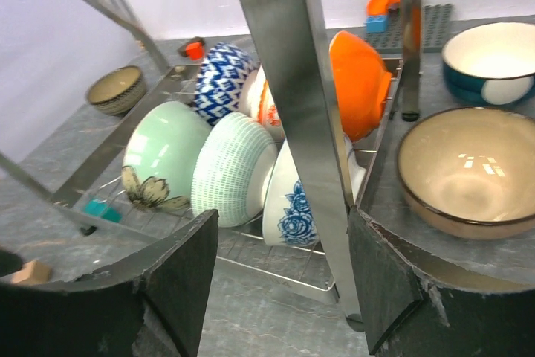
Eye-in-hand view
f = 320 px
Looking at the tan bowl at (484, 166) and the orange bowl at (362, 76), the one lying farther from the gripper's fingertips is the tan bowl.
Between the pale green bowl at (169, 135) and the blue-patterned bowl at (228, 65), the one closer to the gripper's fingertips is the pale green bowl.
